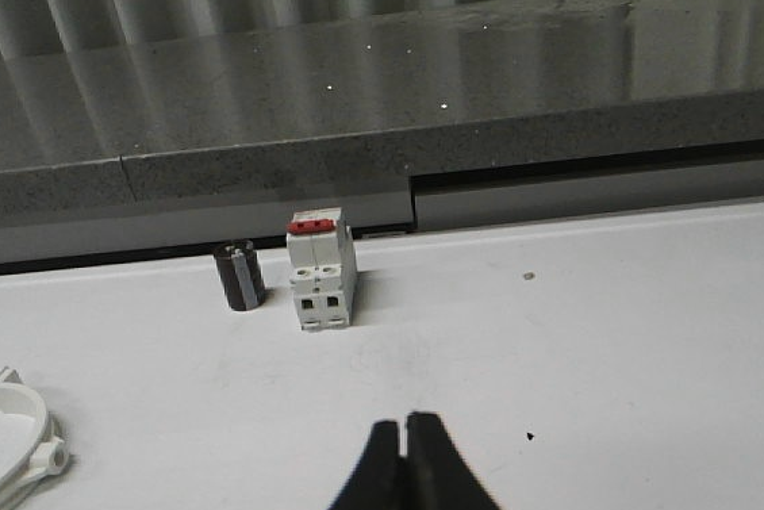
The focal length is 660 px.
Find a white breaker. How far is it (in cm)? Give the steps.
Location: (318, 234)
Endpoints: (316, 209), (329, 326)
Size in the image = √((329 - 316)² + (326 - 209)²) = 118 px
Physical size ≈ 8.4 cm
Distance from the camera = focal length × physical size / size in the image = 660 × 8.4 / 118 = 47.0 cm
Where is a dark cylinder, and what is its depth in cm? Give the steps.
Location: (237, 265)
Endpoints: (231, 243), (250, 309)
Size in the image = √((250 - 231)² + (309 - 243)²) = 69 px
Physical size ≈ 5.1 cm
Distance from the camera = focal length × physical size / size in the image = 660 × 5.1 / 69 = 48.8 cm
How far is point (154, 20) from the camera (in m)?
1.083
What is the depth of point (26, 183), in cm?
55.2
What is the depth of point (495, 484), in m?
0.328
